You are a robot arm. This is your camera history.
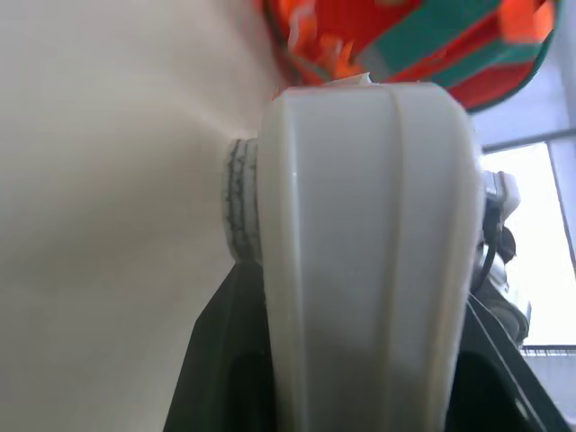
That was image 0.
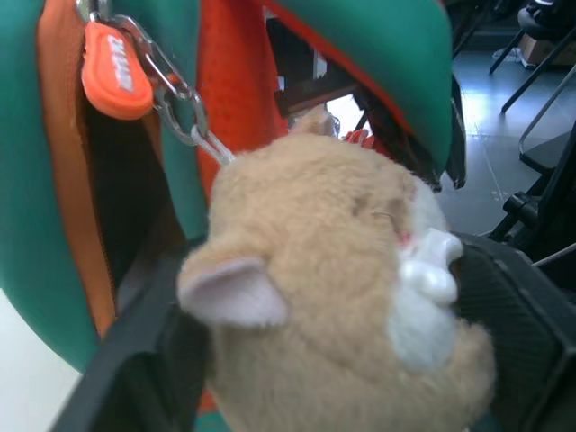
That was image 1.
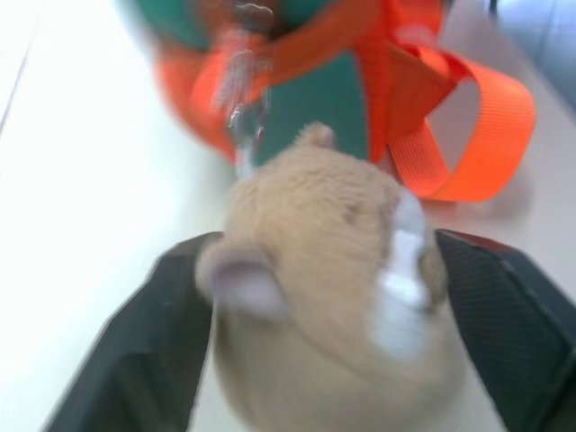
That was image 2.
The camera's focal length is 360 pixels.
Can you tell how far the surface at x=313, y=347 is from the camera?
Depth: 66 millimetres.
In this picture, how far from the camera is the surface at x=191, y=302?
Close to 71 millimetres.
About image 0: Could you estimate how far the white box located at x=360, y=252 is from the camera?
It's 58 millimetres away.
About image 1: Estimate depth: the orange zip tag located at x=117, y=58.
The depth is 79 millimetres.
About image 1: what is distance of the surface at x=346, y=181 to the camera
Approximately 72 millimetres.
